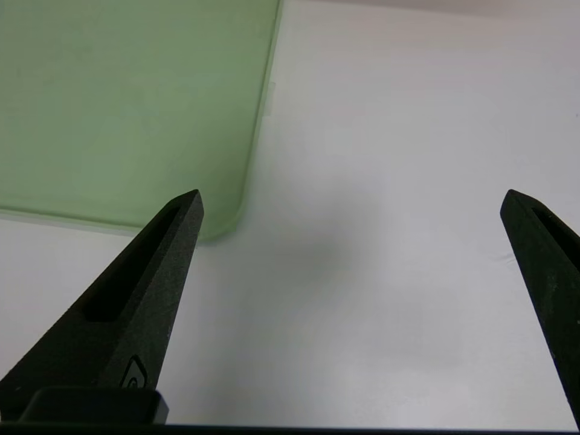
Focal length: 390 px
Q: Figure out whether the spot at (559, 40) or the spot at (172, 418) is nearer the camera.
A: spot at (172, 418)
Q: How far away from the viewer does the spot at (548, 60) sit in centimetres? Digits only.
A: 31.4
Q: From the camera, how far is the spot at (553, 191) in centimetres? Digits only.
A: 28.7
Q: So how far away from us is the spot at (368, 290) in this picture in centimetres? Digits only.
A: 28.0
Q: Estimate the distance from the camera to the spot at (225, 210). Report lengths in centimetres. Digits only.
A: 30.3
